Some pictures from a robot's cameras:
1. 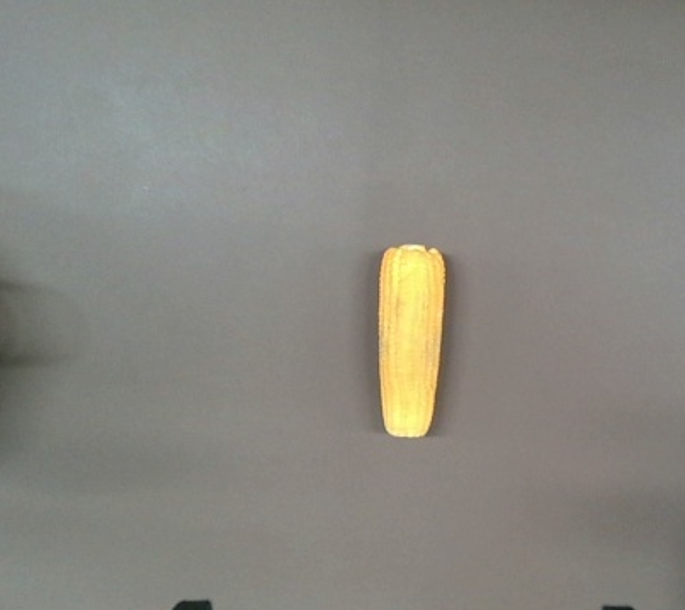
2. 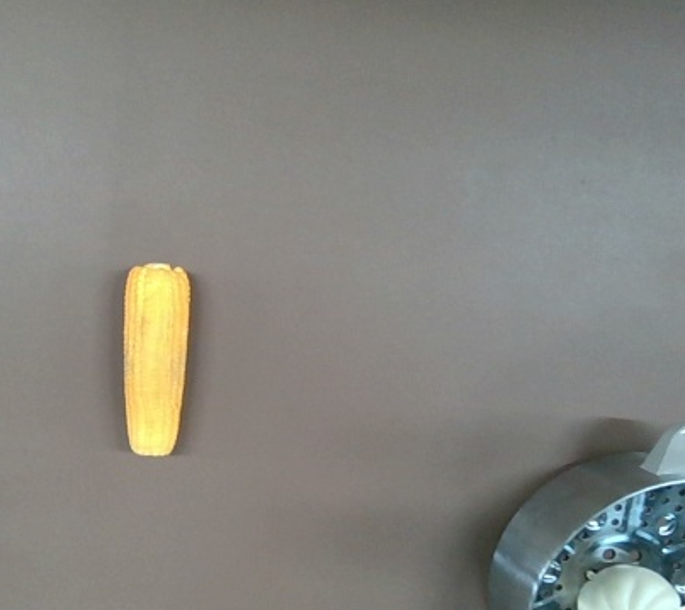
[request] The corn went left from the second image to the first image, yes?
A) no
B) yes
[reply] A
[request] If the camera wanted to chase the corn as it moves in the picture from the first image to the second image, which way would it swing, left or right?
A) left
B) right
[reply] A
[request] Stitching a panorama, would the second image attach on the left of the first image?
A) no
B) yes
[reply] A
